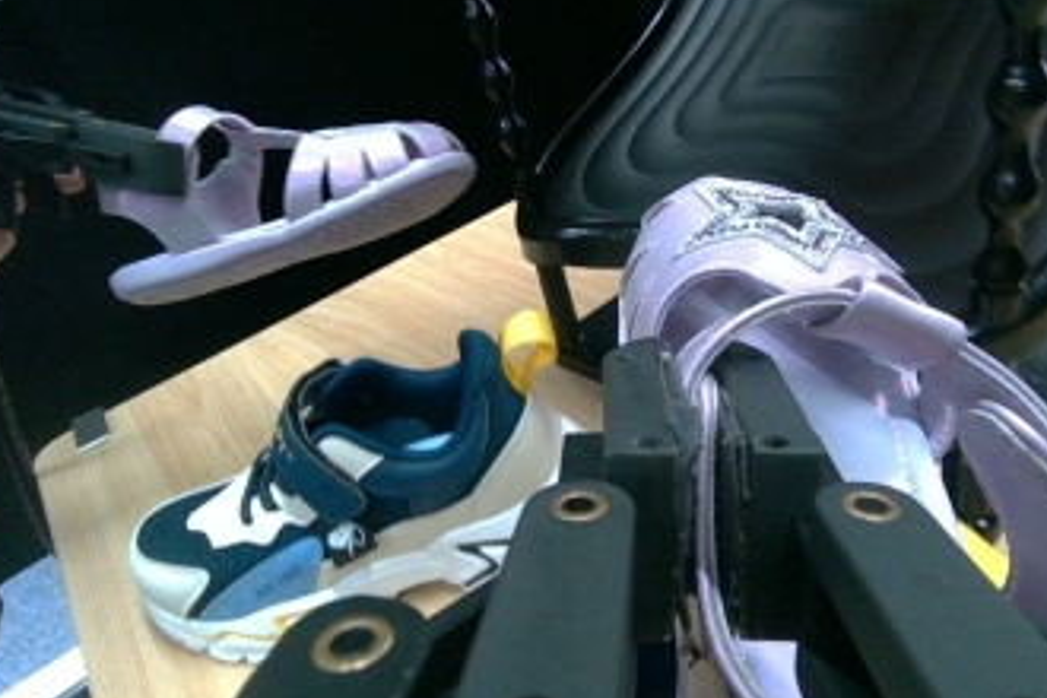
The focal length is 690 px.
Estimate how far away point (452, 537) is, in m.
0.29
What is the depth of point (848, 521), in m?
0.07
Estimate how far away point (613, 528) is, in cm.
6.7
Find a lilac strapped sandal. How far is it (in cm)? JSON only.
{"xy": [379, 172], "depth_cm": 30.3}
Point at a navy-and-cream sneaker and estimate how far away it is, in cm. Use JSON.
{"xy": [369, 506], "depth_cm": 27.3}
